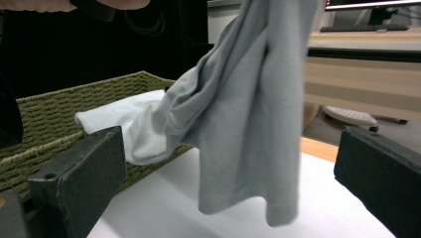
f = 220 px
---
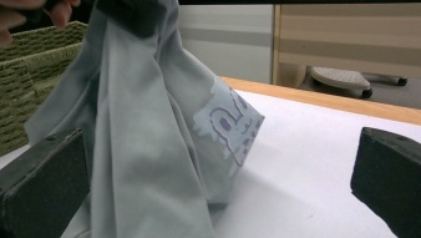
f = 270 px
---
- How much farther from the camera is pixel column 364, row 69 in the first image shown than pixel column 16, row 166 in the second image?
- 108.5 cm
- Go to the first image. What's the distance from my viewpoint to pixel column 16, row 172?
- Approximately 23.7 cm
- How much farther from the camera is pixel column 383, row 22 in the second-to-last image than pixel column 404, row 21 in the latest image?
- 25.9 cm
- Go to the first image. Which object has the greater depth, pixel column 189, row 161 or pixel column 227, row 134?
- Pixel column 189, row 161
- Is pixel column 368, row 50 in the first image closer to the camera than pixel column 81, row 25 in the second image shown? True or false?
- False
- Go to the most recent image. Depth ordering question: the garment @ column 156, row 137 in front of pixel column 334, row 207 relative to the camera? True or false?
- True
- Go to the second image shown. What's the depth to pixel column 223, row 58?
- Approximately 172.8 cm
